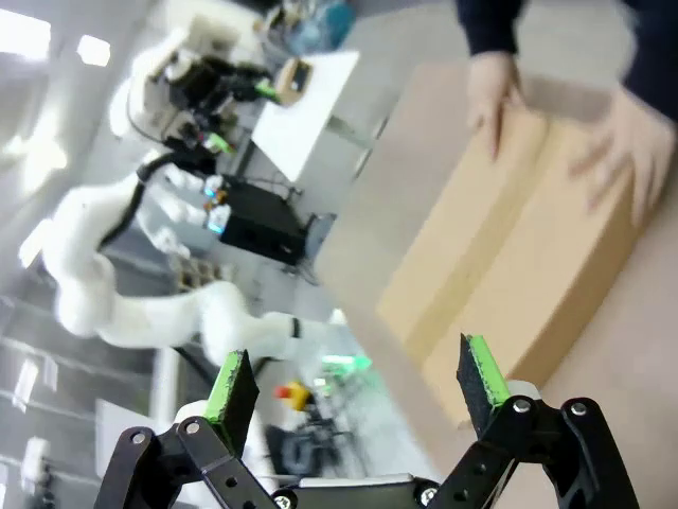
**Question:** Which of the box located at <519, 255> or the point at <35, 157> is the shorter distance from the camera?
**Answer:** The box located at <519, 255>.

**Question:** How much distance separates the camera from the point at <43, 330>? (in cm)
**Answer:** 291.0 cm.

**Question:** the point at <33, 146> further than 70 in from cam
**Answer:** Yes.

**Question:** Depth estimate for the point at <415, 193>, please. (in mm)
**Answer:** 758 mm.

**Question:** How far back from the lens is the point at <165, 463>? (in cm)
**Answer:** 10.5 cm.

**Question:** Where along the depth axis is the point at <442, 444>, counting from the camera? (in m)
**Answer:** 0.526 m.

